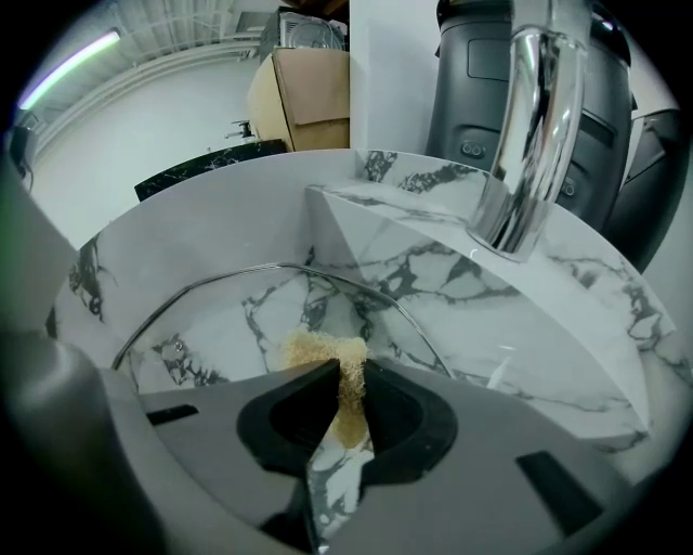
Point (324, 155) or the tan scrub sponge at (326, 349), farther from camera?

point (324, 155)

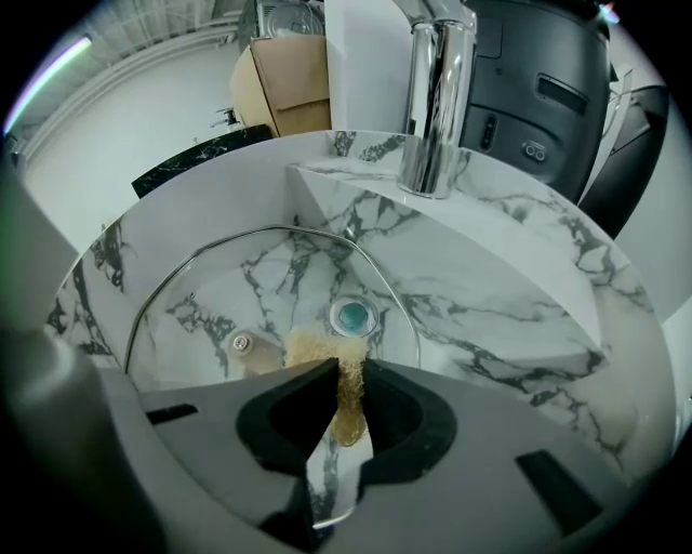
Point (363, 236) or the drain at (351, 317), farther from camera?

the drain at (351, 317)

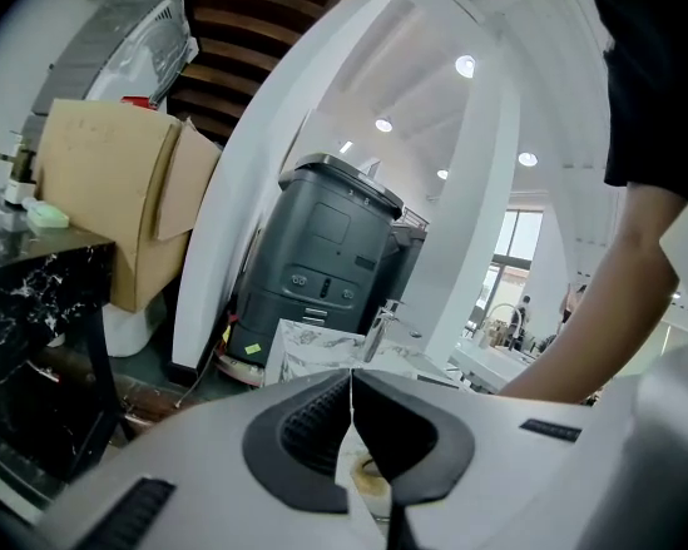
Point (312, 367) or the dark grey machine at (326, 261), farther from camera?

the dark grey machine at (326, 261)

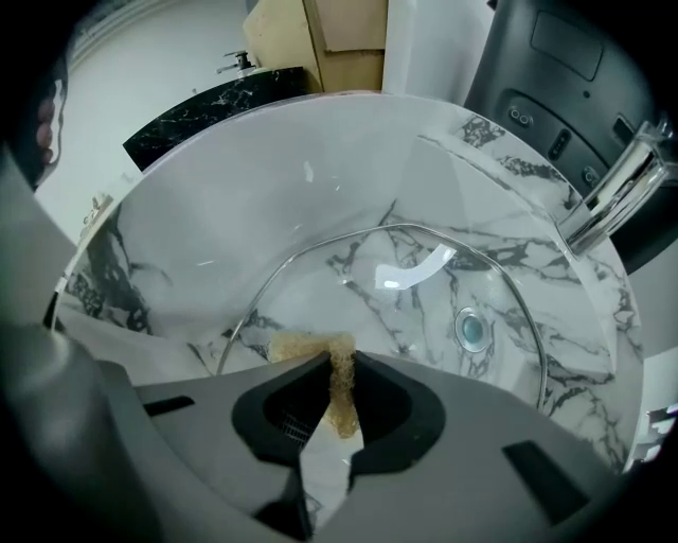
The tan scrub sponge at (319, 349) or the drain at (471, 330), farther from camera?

the drain

